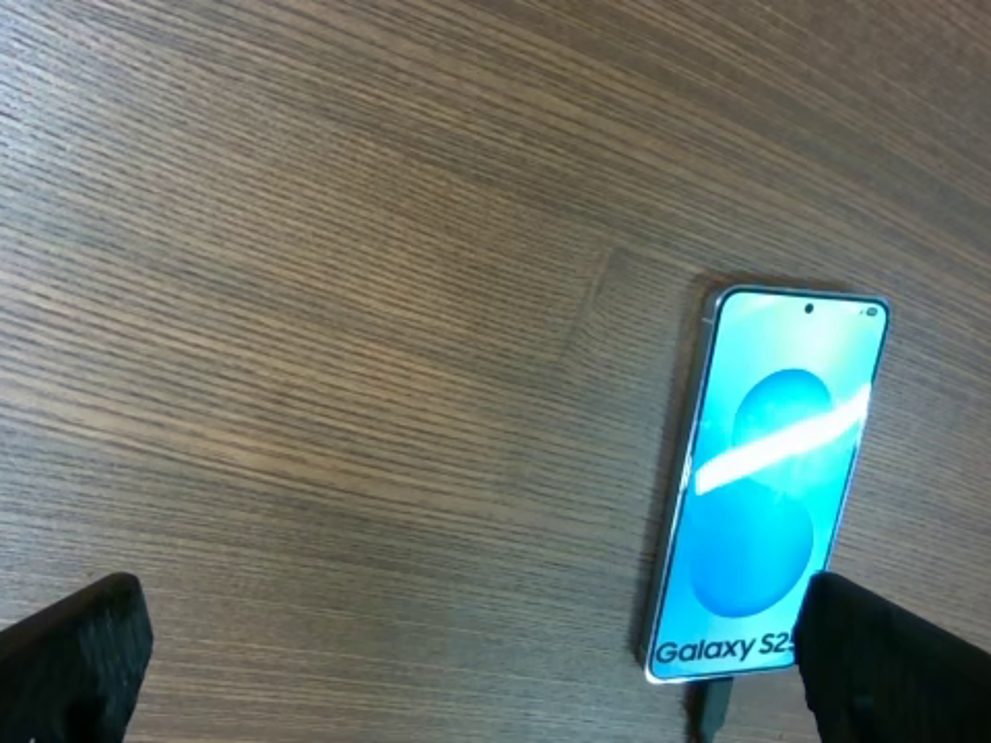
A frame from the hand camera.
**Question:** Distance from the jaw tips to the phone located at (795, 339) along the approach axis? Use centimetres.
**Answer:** 13 cm

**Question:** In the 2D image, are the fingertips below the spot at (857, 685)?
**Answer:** no

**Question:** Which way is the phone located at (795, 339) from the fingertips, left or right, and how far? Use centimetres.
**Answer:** 11 cm to the right

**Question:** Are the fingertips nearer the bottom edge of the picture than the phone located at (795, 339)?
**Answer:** yes

